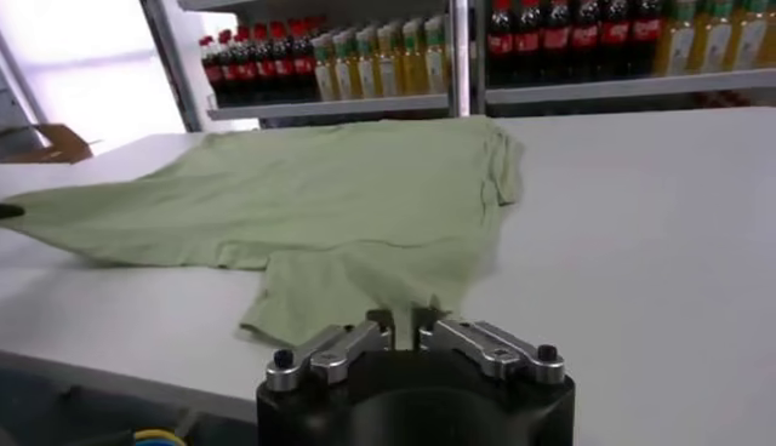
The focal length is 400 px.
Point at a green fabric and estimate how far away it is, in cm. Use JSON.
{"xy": [354, 206], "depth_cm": 45.7}
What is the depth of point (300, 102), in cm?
133.7
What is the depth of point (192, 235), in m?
0.43
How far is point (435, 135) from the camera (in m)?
0.63
